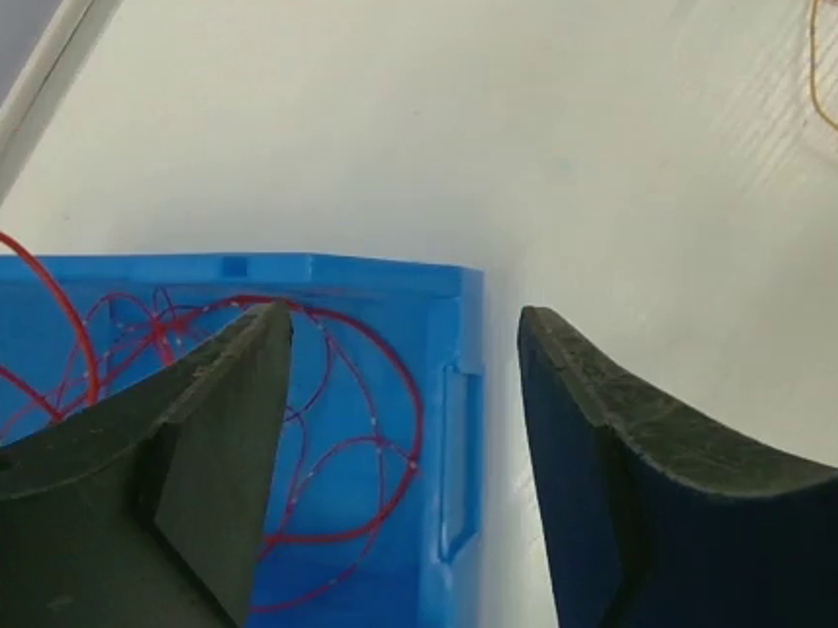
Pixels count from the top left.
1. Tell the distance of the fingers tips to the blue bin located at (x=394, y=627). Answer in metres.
0.194 metres.
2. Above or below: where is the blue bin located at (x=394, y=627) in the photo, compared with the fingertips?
Below.
